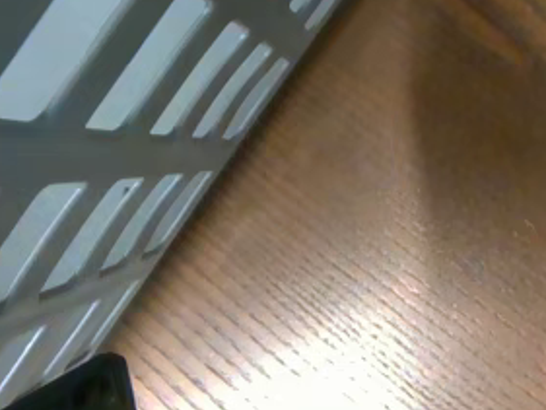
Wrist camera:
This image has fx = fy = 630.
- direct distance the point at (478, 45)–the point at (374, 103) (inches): 1.6
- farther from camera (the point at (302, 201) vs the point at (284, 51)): point at (302, 201)
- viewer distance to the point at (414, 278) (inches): 8.1
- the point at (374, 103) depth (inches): 8.3
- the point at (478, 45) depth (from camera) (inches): 7.9
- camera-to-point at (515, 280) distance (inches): 7.7
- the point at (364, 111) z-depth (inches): 8.4
